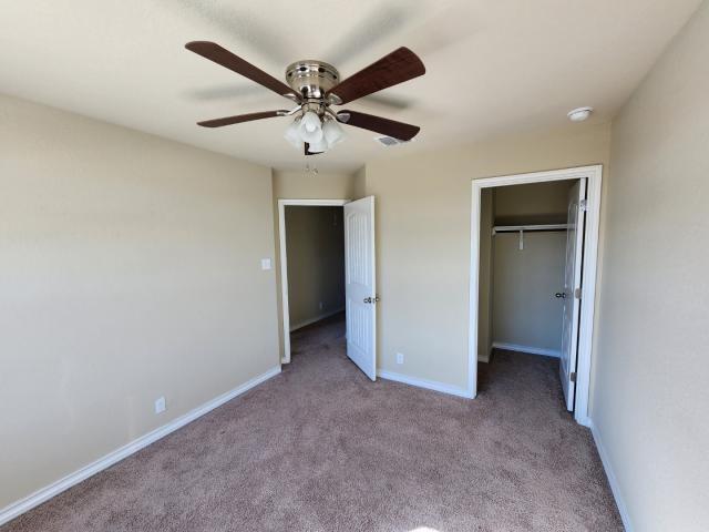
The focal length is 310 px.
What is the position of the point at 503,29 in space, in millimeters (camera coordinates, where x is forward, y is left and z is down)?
(1219, -585, -929)

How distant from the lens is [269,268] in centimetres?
344

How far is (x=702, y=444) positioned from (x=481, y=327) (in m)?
2.65

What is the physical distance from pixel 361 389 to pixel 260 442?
1120 mm

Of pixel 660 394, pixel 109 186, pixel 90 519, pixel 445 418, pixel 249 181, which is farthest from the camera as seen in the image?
pixel 249 181

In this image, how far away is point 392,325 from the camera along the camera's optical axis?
10.9 feet

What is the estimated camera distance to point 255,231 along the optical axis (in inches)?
127

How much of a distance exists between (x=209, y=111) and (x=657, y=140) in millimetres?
2386

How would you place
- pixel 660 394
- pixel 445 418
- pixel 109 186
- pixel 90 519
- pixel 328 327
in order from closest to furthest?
pixel 660 394 < pixel 90 519 < pixel 109 186 < pixel 445 418 < pixel 328 327

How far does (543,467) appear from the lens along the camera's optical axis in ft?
6.79

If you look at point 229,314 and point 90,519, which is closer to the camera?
point 90,519

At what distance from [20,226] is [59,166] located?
1.35 ft

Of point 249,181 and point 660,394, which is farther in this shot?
point 249,181

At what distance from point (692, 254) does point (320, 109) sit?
157cm

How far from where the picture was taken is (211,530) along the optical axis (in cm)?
168

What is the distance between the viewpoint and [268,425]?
2598 mm

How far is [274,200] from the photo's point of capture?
3.56m

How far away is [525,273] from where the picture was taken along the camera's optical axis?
393cm

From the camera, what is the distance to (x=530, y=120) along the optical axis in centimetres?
215

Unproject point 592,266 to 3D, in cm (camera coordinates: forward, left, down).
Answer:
(236, -181, 0)

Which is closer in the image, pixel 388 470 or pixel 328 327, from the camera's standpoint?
pixel 388 470

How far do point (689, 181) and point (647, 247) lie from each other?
47cm

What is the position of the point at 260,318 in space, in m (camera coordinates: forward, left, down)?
(3.34, 1.01, 0.57)
